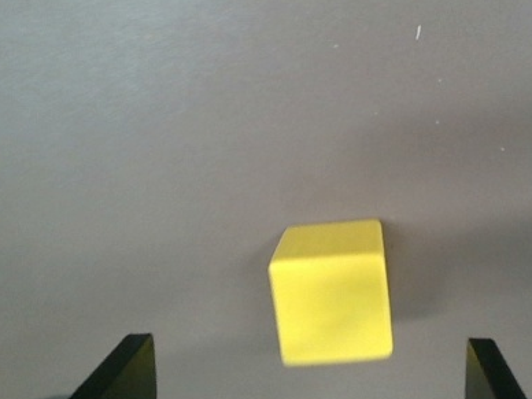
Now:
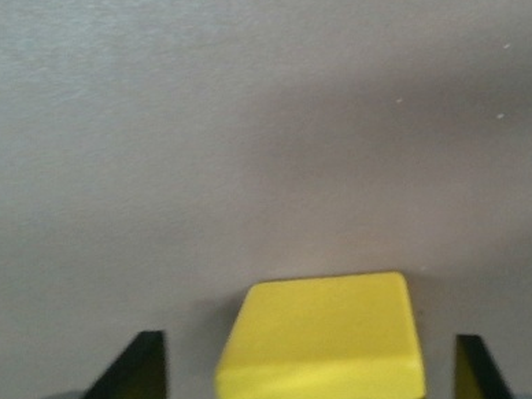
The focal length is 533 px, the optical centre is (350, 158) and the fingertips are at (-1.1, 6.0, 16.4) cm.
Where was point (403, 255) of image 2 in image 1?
[381, 210]
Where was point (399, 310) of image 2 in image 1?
[376, 236]
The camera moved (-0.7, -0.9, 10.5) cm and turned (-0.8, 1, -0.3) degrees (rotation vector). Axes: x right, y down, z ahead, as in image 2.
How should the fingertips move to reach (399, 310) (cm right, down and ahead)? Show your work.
Match in image 1: (376, 236)
Lens distortion: small
With the camera's turn undone = (376, 236) rotated by (0.8, -1, 0.3) degrees = (366, 228)
Disparity in y = 228 - 310 = -82 px
Pixels from centre = 228 - 158 = 70 px
Depth = (focal length * move down - pixels from centre * move ahead) / disparity = (533 * (-0.9) - 70 * 10.5) / (-82) = (-479.7 - 735) / (-82) = -1214.7 / (-82) = 14.8 cm
Right of the camera = (x - centre x) * depth / focal length = (399 - 350) * 14.8 / 533 = 1.4 cm
Down from the camera = (y - centre y) * depth / focal length = (310 - 158) * 14.8 / 533 = 4.2 cm
Offset = (right, down, depth) - fingertips = (1.4, 4.2, 14.8) - (-1.1, 6.0, 16.4) = (2.5, -1.8, -1.6) cm
Would the fingertips close on that exact spot? no
